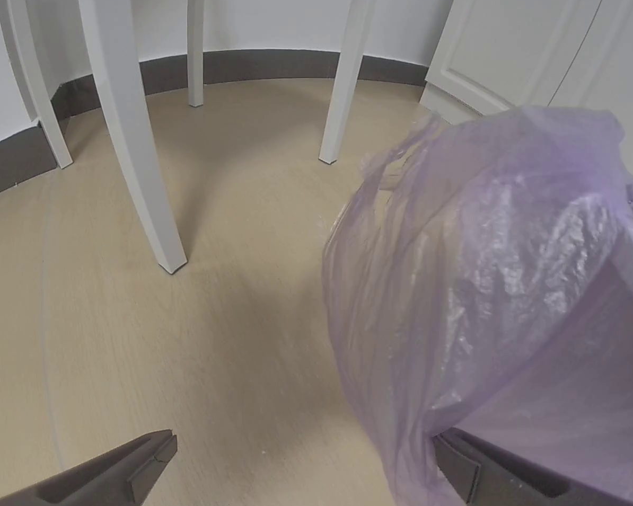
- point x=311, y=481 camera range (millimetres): 180
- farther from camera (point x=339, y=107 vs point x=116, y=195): point x=339, y=107
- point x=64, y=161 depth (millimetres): 379
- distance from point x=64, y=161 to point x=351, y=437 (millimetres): 623
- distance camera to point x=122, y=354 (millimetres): 216
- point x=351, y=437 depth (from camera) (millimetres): 211
